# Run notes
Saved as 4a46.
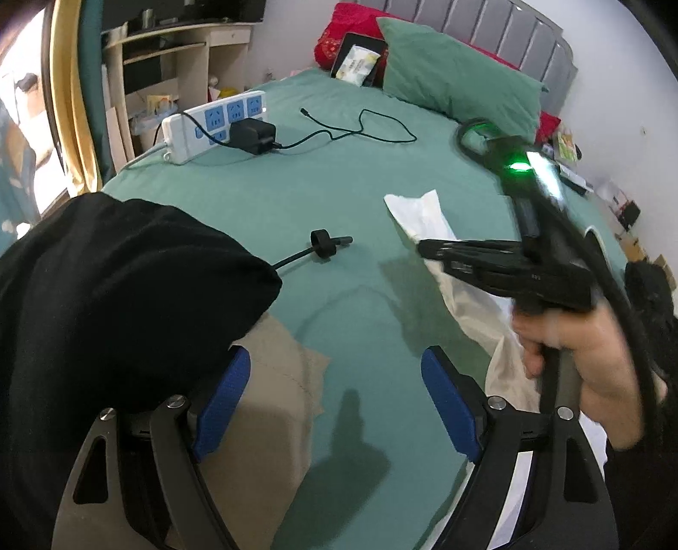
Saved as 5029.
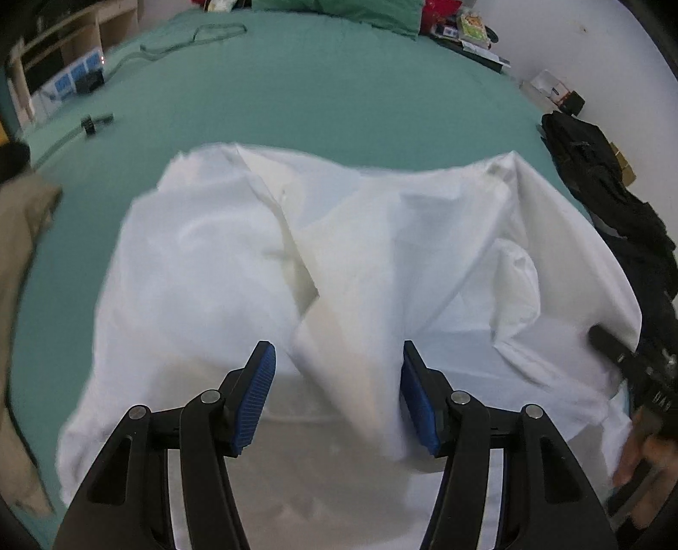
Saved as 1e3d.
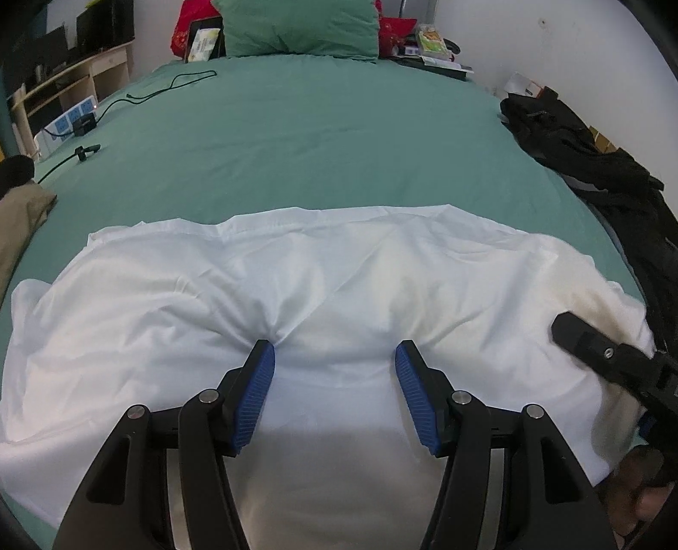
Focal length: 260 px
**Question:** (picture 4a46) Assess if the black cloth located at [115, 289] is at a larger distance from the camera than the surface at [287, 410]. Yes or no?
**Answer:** no

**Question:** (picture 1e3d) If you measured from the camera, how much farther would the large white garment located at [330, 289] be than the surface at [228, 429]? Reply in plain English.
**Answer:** How much farther the large white garment located at [330, 289] is than the surface at [228, 429] from the camera: 0.075 meters.

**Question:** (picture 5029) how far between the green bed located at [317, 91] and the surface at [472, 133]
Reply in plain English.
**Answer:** The segment joining the green bed located at [317, 91] and the surface at [472, 133] has a length of 0.221 meters.

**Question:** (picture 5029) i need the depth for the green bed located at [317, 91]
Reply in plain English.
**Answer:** From the look of it, the green bed located at [317, 91] is 0.262 meters from the camera.

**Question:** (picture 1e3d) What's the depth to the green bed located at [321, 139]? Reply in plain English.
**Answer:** The camera is separated from the green bed located at [321, 139] by 0.255 meters.

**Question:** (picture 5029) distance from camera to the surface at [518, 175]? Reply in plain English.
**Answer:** Seen from the camera, the surface at [518, 175] lies at a depth of 0.141 meters.

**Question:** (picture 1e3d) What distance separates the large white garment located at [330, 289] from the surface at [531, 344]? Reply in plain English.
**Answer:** The distance from the large white garment located at [330, 289] to the surface at [531, 344] is 0.132 meters.

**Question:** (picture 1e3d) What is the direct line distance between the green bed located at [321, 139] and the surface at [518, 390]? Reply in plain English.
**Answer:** The distance separating the green bed located at [321, 139] and the surface at [518, 390] is roughly 0.280 meters.

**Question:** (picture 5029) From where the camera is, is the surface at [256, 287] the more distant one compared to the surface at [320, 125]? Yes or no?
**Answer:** no

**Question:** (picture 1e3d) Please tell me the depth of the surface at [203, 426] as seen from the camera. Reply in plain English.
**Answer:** The estimated depth of the surface at [203, 426] from the camera is 0.056 meters.

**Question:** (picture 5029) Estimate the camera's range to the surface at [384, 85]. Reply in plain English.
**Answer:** Along the camera's viewing axis, the surface at [384, 85] is 0.310 meters out.

